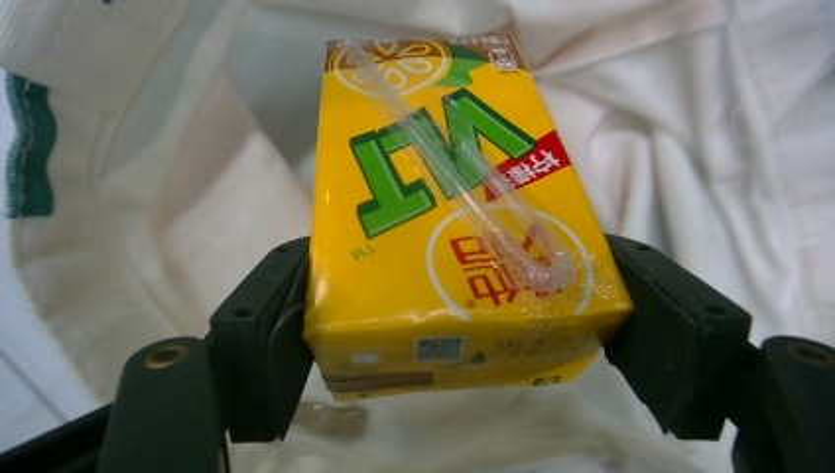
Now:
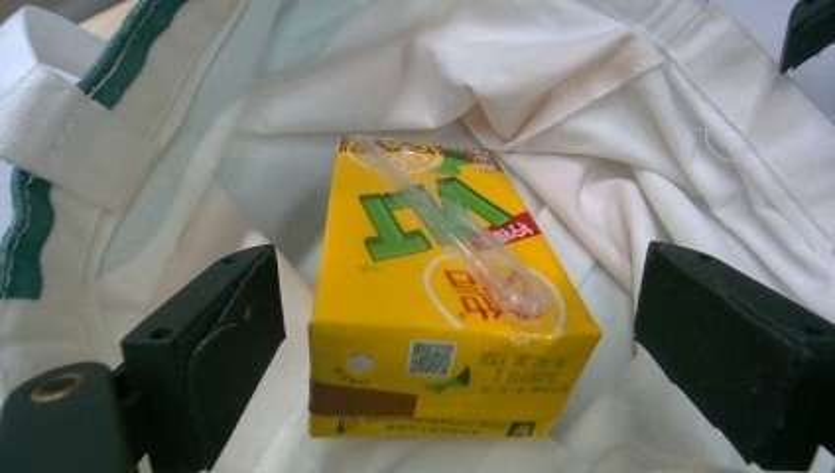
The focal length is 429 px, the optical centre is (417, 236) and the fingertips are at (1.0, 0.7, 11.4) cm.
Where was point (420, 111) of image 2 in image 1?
[447, 12]
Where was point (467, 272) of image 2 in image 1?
[478, 237]
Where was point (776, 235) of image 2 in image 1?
[759, 224]
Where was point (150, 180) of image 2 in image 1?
[151, 74]
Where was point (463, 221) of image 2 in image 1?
[473, 160]
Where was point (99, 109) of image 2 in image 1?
[96, 3]
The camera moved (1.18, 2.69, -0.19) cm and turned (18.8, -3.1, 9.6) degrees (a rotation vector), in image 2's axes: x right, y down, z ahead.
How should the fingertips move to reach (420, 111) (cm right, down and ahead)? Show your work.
Match in image 1: (447, 12)
Lens distortion: small
Corrected for the turn = (447, 12) rotated by (-18.8, 3.1, -9.6) degrees = (443, 165)
Disparity in y = 165 − 111 = 54 px
Pixels from centre = 165 − 236 = -71 px
Depth = (focal length × move down − pixels from centre × move ahead) ÷ disparity = (429 × 2.69 − (-71) × (-0.19)) ÷ 54 = (1154.01 − 13.49) ÷ 54 = 1140.52 ÷ 54 = 21.1 cm
Right of the camera = (x − centre x) × depth ÷ focal length = (420 − 417) × 21.1 ÷ 429 = 0.1 cm
Down from the camera = (y − centre y) × depth ÷ focal length = (111 − 236) × 21.1 ÷ 429 = -6.1 cm
From the fingertips = (right, down, depth) − fingertips = (0.1, -6.1, 21.1) − (1.0, 0.7, 11.4) = (-0.9, -6.8, 9.7) cm
Would closing now pinch that exact spot? no
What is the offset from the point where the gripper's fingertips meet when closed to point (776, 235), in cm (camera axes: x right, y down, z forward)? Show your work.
Match in image 1: (759, 224)
Lens distortion: small
Corrected for the turn = (759, 224) rotated by (-18.8, 3.1, -9.6) degrees = (812, 306)
Disparity in y = 306 − 235 = 71 px
Pixels from centre = 306 − 236 = 70 px
Depth = (focal length × move down − pixels from centre × move ahead) ÷ disparity = (429 × 2.69 − 70 × (-0.19)) ÷ 71 = (1154.01 − (-13.3)) ÷ 71 = 1167.31 ÷ 71 = 16.4 cm
Right of the camera ≈ 13.9 cm
Down from the camera ≈ -0.1 cm
From the fingertips = (right, down, depth) − fingertips = (13.9, -0.1, 16.4) − (1.0, 0.7, 11.4) = (12.9, -0.8, 5.0) cm
Would closing now pinch that exact spot? no
